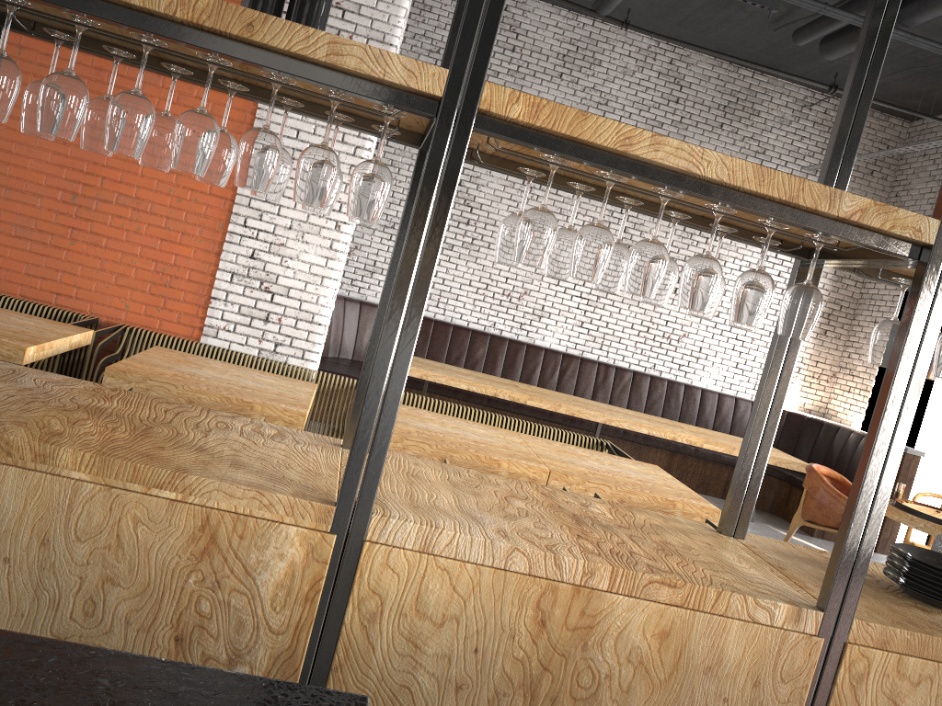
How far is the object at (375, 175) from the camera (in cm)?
222.4
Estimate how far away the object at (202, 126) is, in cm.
187.8
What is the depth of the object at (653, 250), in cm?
205.0
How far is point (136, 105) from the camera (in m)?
1.806
